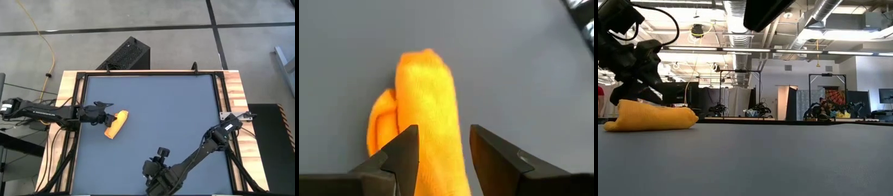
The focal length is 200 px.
right shift needed to reach the towel at pixel column 424, row 104? True or false?
=> False
From the tips of the fingers, how far forward along the approach axis is the towel at pixel column 424, row 104?
=> About 47 mm
